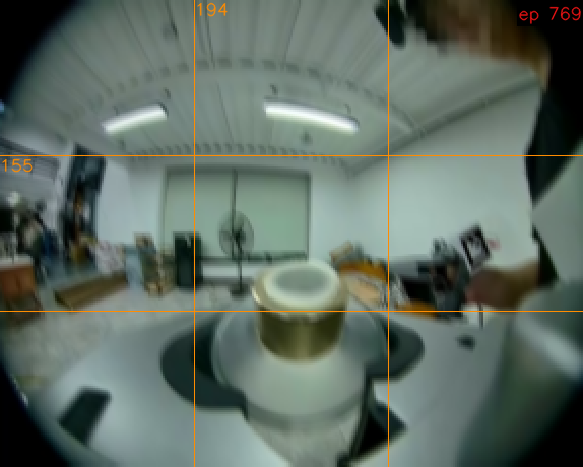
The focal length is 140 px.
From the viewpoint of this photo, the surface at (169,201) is 2.79 meters away.
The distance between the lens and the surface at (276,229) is 3.32 meters.
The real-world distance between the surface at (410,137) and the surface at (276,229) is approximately 3.30 meters.
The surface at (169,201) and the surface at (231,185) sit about 1.61 meters from each other.
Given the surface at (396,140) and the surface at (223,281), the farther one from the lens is the surface at (223,281).
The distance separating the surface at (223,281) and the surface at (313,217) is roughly 2.57 meters.
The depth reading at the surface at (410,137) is 1.70 meters.
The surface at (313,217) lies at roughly 3.31 meters from the camera.
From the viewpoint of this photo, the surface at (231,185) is 3.11 meters away.
